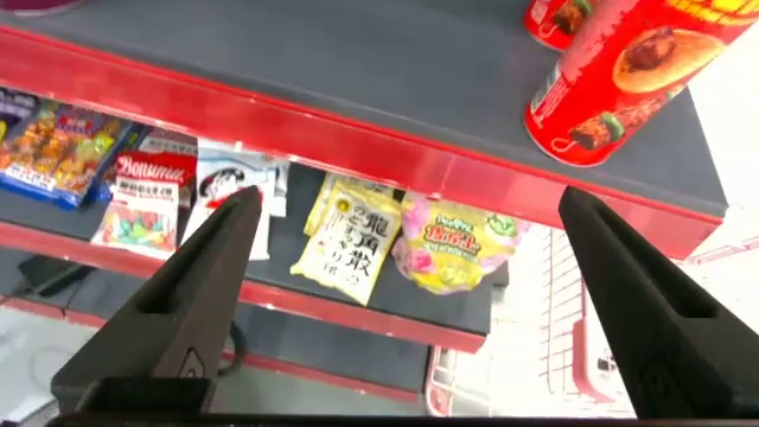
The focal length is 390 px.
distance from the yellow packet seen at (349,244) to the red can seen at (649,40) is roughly 49.9 cm
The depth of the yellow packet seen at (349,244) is 63.7 cm.
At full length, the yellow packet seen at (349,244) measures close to 18.2 cm.
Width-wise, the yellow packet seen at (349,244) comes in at 11.9 cm.
